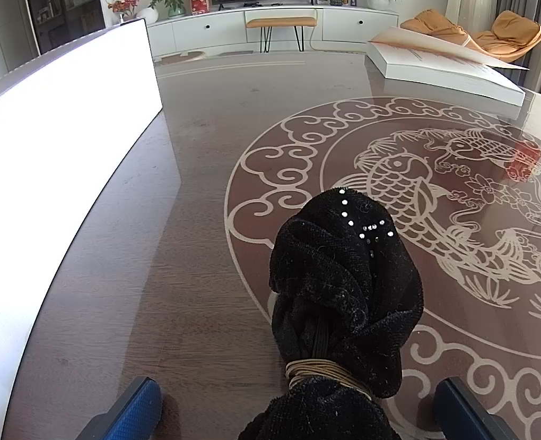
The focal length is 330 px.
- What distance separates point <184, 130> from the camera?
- 26.5 centimeters
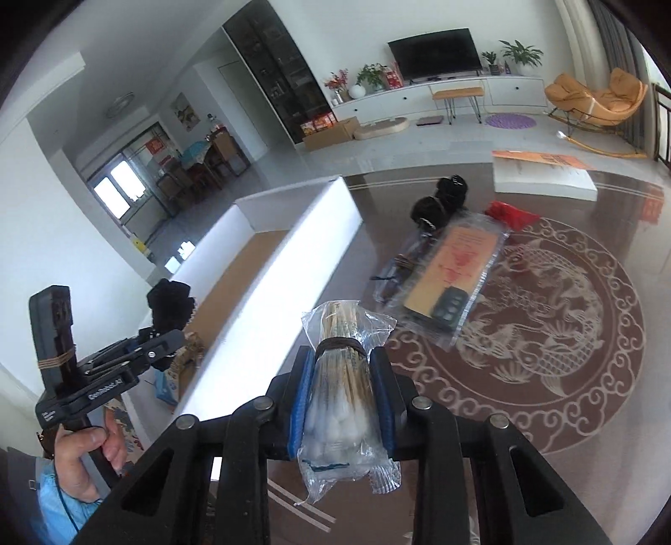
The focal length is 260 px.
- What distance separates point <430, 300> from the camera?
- 28.3 centimeters
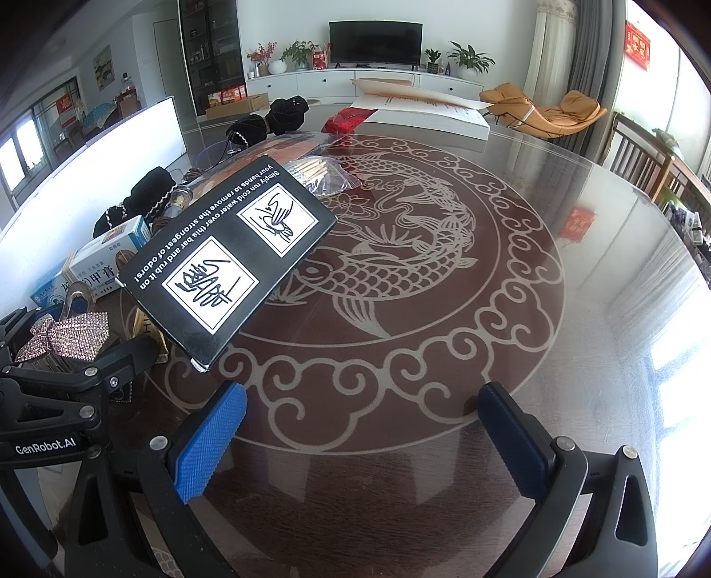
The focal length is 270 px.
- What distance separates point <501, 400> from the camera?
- 8.9 centimeters
